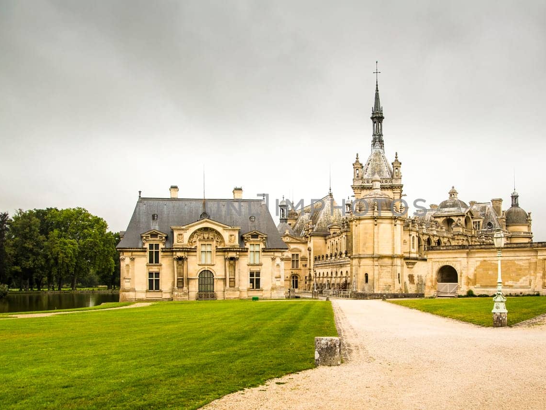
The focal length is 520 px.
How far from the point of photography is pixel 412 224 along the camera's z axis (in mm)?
56713

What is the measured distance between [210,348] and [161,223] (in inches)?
1435

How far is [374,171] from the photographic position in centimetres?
6433

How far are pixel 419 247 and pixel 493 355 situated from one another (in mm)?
49199

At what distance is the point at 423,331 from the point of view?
17.8m

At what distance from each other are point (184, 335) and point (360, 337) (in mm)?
5587

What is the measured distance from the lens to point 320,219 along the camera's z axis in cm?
7394

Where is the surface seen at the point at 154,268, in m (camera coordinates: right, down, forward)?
(-10.35, 5.64, 47.15)

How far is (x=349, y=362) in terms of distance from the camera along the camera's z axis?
39.9 ft

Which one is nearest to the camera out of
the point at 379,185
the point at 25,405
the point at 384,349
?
the point at 25,405

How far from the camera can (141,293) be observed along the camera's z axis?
46864 millimetres

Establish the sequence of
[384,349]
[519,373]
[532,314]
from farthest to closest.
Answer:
[532,314] → [384,349] → [519,373]

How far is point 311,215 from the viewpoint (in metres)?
79.0

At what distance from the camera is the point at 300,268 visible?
73.7 m

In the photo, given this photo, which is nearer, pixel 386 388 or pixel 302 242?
pixel 386 388

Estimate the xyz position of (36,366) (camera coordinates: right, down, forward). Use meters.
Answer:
(-5.02, 3.45, 11.60)

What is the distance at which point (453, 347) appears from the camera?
13707 mm

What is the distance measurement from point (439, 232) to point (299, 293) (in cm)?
1931

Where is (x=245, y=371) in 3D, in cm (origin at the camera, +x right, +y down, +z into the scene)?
(-56, 343, 1089)

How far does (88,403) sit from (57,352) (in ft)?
18.0

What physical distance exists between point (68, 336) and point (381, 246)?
40.6 meters

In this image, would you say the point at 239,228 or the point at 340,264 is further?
the point at 340,264
